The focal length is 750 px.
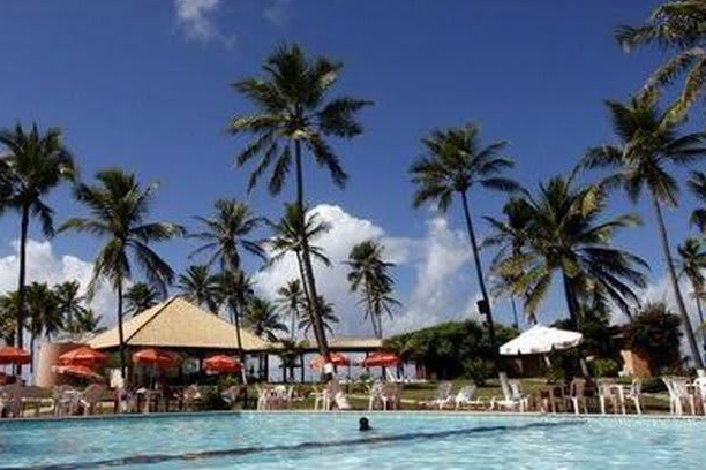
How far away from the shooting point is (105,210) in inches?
1303

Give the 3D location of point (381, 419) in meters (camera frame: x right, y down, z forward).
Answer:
(0.77, 5.06, 20.35)

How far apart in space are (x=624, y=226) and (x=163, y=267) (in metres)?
19.9

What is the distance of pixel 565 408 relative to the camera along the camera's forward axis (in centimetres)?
1949

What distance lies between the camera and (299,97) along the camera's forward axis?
2791 cm

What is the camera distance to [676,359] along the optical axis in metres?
40.9

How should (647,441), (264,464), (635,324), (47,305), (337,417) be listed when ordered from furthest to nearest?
(47,305) → (635,324) → (337,417) → (647,441) → (264,464)

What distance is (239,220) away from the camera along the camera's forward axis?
44.2m

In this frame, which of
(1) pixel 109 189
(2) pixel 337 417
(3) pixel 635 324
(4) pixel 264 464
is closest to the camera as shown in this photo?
(4) pixel 264 464

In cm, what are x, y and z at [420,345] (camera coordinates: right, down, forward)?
(415, 677, 4574)

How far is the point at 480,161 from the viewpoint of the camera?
101 ft

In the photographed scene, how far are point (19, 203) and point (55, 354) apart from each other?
10.2m

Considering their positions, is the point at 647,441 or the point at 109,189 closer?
the point at 647,441

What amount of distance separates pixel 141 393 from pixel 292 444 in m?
11.6

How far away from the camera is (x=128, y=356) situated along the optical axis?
38.0 meters

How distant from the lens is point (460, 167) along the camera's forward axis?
30.5 metres

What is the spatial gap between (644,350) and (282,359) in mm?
23413

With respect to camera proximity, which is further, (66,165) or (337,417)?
(66,165)

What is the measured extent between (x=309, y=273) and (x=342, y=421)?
7.05 metres

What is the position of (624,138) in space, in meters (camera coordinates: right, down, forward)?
(9.71, -3.44, 26.51)

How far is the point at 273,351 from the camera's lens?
49.2 m

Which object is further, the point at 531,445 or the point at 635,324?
the point at 635,324

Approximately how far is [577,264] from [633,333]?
13.5 meters
